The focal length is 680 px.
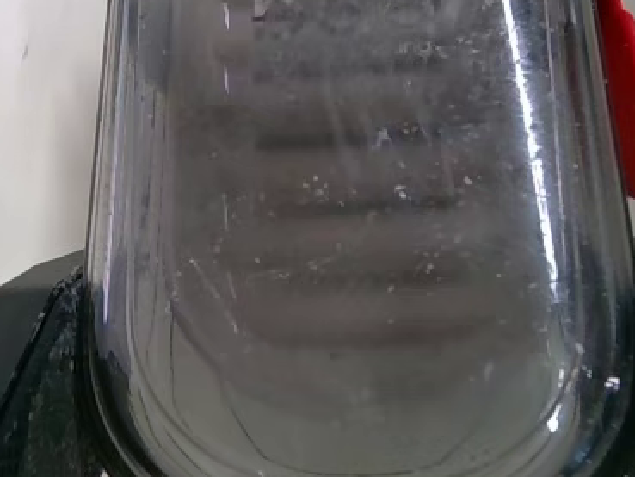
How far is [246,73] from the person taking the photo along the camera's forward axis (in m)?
0.079

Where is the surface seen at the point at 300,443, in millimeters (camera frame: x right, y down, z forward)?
(-2, 22, 74)

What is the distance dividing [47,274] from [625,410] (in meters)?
0.068

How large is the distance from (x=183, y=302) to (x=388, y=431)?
26 millimetres

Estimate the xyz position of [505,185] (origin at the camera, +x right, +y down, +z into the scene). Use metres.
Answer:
(0.021, -0.006, 0.075)

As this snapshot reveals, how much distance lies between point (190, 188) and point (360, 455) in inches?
1.36

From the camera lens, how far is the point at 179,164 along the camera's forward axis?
0.254 feet

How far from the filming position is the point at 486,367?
7.3 centimetres

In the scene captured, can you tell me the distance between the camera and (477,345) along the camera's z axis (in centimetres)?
7.4

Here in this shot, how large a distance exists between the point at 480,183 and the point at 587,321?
0.018 m

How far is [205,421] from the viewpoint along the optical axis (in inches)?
2.92

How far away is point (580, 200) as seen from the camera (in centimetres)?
7.6

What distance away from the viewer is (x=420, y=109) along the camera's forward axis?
77mm

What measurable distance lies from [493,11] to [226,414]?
0.055 m

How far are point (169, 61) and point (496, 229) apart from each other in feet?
0.141

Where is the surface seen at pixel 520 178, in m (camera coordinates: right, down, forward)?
(0.022, -0.007, 0.075)

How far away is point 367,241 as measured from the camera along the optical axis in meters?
0.076

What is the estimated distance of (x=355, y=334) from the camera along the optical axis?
7.5 cm
